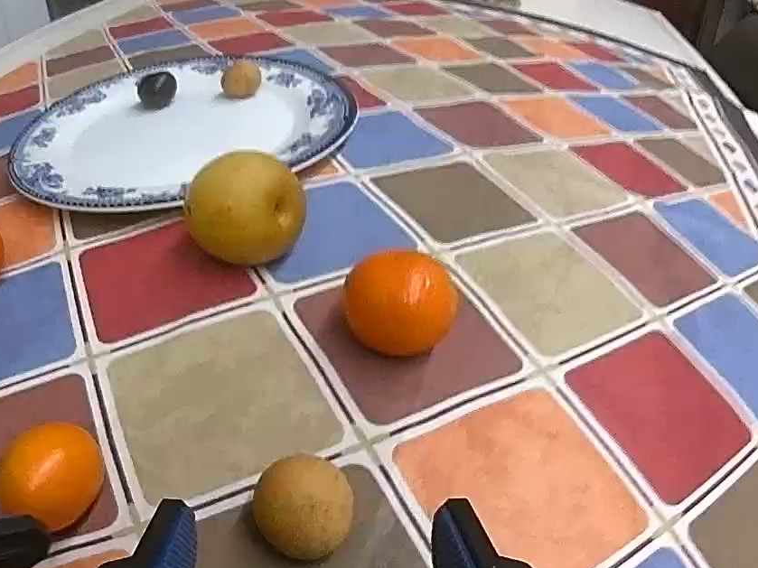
dark plum pixel: column 157, row 88
blue-rimmed white plate (x, y): column 89, row 165
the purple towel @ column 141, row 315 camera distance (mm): No purple towel in this image
the big yellow pear grasp width (mm): 48
distance camera to the orange @ column 51, row 477 (mm): 142
